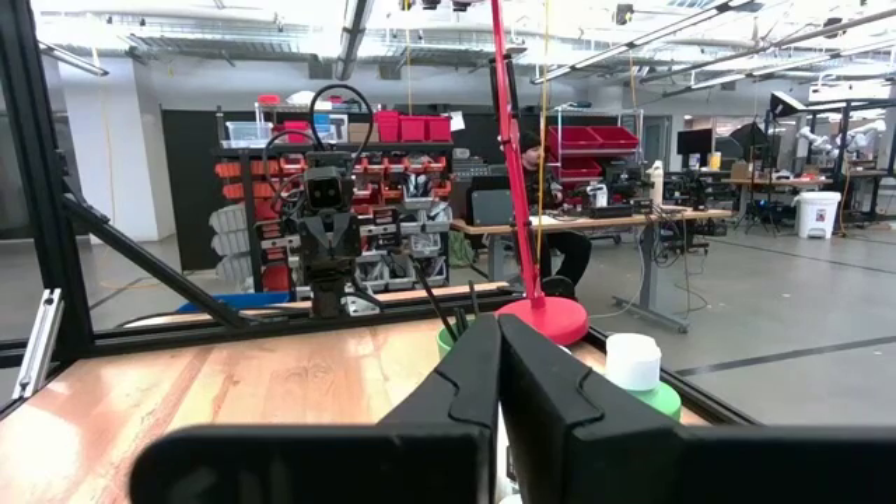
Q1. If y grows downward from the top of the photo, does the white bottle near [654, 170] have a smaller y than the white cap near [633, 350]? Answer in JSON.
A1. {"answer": "yes"}

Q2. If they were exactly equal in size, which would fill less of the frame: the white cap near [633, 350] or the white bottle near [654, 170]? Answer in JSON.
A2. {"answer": "the white bottle"}

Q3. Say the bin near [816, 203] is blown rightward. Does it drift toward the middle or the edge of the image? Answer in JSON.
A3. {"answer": "the edge"}

